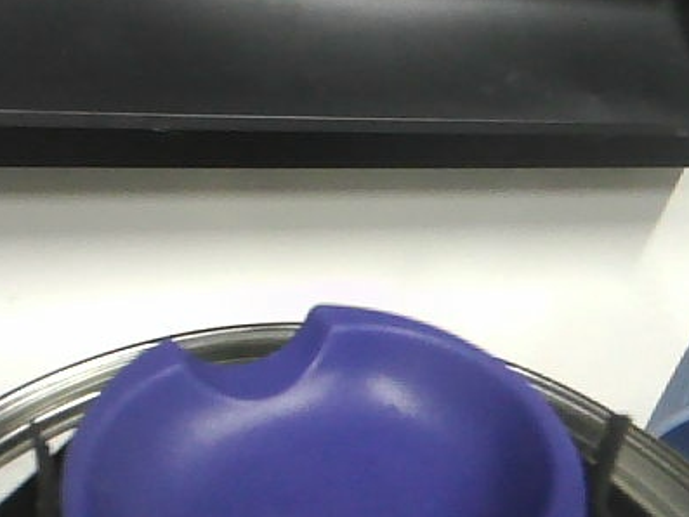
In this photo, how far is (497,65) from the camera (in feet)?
1.370

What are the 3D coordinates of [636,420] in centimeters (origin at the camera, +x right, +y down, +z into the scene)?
(18.5, 10.3, 55.0)

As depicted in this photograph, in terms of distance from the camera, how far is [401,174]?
46.1 cm

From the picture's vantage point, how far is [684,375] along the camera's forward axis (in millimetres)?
273

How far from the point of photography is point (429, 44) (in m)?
0.407

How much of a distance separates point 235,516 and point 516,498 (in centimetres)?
3.0

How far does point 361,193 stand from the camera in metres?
0.455

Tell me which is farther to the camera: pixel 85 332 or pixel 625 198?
pixel 625 198

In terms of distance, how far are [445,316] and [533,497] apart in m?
0.399

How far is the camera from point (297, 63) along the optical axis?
0.382 metres

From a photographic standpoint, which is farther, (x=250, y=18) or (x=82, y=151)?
(x=250, y=18)

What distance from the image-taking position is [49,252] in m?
0.409

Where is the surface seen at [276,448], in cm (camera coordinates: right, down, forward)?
(-0.8, 2.2, 9.7)

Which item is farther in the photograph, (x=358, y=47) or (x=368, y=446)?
(x=358, y=47)

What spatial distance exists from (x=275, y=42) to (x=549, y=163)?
0.476 feet

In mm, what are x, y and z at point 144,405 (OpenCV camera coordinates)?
(-22, 16, 95)

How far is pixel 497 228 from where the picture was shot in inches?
19.11

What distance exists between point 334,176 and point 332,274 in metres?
0.054

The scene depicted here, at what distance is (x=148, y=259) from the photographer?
0.426m

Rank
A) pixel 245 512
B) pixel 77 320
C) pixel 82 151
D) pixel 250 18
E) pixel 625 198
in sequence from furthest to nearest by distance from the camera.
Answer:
pixel 625 198, pixel 77 320, pixel 250 18, pixel 82 151, pixel 245 512

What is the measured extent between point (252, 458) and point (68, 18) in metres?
0.303

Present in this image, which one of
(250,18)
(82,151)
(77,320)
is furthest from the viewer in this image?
(77,320)

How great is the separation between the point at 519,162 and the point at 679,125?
0.087 metres
